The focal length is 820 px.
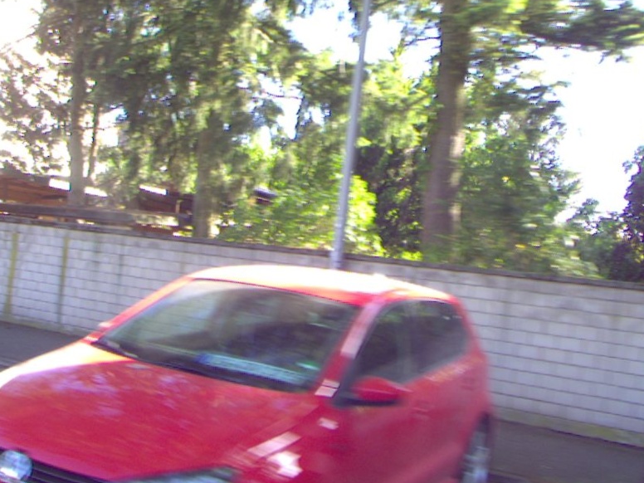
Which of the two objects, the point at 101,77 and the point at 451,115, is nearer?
the point at 451,115

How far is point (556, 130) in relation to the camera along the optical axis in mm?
8432

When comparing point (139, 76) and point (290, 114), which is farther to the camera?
point (290, 114)

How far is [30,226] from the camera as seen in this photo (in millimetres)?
11322

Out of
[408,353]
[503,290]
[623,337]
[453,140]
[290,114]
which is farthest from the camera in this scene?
[290,114]

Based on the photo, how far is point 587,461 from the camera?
22.6 ft

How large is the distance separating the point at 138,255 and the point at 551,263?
5070 mm

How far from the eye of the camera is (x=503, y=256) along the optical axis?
8503 mm

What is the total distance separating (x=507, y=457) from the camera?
664cm

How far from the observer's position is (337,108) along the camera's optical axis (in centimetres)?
1254

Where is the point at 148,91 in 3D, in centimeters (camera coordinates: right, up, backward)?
(-216, 178, -1014)

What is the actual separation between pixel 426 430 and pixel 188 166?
1042 centimetres

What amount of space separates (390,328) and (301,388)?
92 cm

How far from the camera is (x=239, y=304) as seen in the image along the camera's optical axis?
420cm

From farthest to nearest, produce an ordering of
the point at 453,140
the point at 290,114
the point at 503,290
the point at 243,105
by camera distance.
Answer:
the point at 290,114
the point at 243,105
the point at 453,140
the point at 503,290

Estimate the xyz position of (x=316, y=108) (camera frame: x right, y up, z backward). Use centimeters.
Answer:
(-9, 196, -1272)

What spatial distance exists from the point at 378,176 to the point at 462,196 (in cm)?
1329

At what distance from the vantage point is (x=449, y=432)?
16.0 ft

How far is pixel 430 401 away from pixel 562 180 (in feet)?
14.2

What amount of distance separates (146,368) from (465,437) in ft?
7.59

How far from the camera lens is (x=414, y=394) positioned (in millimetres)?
4335

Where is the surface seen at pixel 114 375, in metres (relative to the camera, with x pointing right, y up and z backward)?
(-0.93, -0.57, -3.58)

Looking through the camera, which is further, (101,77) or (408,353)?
(101,77)
